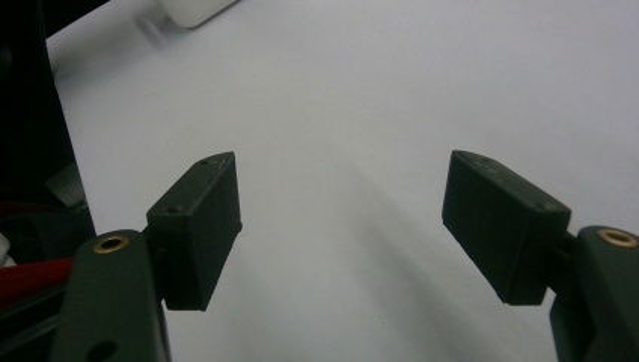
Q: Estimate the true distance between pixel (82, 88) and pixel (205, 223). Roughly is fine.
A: 368 millimeters
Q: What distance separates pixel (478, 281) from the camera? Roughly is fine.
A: 136 millimeters
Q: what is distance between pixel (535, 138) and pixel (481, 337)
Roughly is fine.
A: 104 millimeters
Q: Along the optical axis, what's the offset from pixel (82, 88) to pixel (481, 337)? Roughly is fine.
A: -224 millimeters
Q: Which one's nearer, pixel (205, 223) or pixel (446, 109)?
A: pixel (205, 223)
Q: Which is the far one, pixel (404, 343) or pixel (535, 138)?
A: pixel (535, 138)
